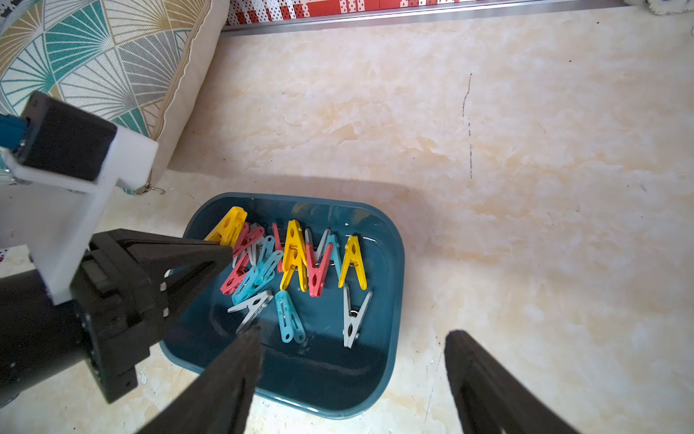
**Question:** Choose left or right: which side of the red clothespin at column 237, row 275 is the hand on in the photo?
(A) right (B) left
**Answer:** (A)

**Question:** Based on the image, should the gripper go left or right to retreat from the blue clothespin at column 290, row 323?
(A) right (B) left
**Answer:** (A)

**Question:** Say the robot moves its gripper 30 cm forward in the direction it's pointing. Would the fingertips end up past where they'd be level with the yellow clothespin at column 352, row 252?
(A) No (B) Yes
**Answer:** (B)

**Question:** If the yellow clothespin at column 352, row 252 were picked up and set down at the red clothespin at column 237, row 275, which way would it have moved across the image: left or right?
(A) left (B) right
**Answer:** (A)

